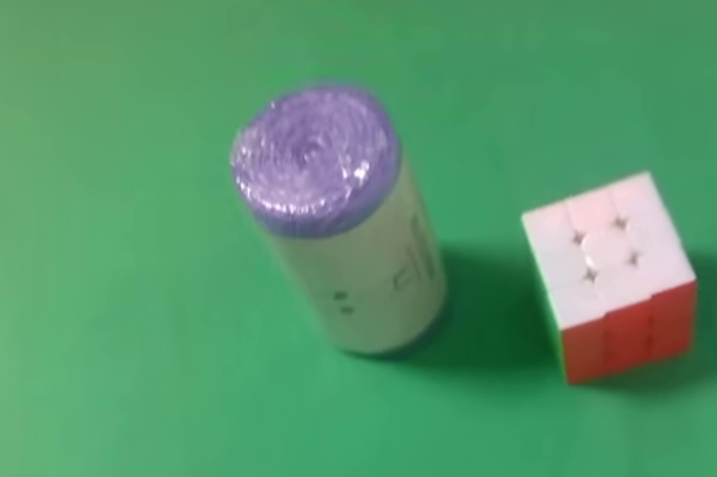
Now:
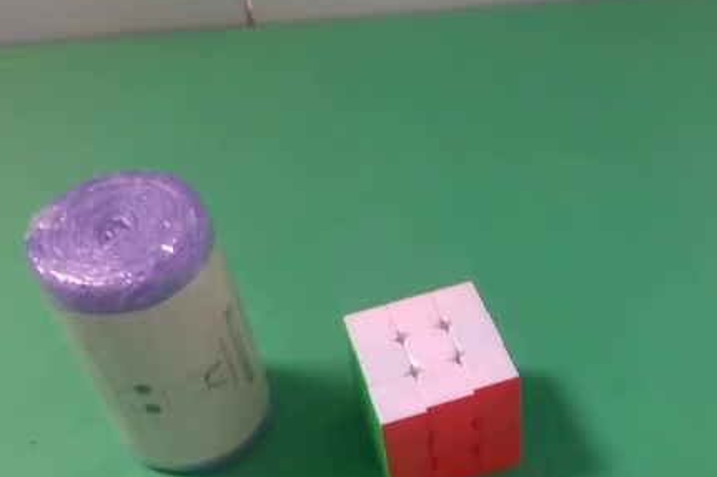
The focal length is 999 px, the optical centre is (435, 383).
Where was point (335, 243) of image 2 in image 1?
[504, 109]
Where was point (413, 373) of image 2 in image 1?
[590, 276]
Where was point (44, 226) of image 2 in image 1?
[247, 152]
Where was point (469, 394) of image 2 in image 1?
[646, 299]
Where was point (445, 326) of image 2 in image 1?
[621, 224]
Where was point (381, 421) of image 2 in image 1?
[560, 326]
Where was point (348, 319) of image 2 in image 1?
[526, 218]
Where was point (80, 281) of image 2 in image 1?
[285, 209]
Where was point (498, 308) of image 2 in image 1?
[671, 181]
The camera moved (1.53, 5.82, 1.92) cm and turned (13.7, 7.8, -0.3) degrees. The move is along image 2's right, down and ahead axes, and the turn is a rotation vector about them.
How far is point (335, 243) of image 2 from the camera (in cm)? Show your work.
In image 1: (504, 109)
Lens distortion: small
Corrected for the turn = (504, 109) rotated by (-13.7, -7.8, 0.3) degrees = (368, 355)
Disparity in y = 355 - 243 = 112 px
Pixels from centre = 355 - 383 = -28 px
Depth = (focal length · move down - pixels from centre · move ahead) / disparity = (999 · 5.82 - (-28) · 1.92) / 112 = (5814.18 - (-53.76)) / 112 = 5867.94 / 112 = 52.4 cm
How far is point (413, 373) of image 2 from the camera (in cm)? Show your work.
In image 1: (590, 276)
Lens distortion: small
Corrected for the turn = (590, 276) rotated by (-13.7, -7.8, 0.3) degrees = (452, 517)
Disparity in y = 517 - 373 = 144 px
Pixels from centre = 517 - 383 = 134 px
Depth = (focal length · move down - pixels from centre · move ahead) / disparity = (999 · 5.82 - 134 · 1.92) / 144 = (5814.18 - 257.28) / 144 = 5556.9 / 144 = 38.6 cm
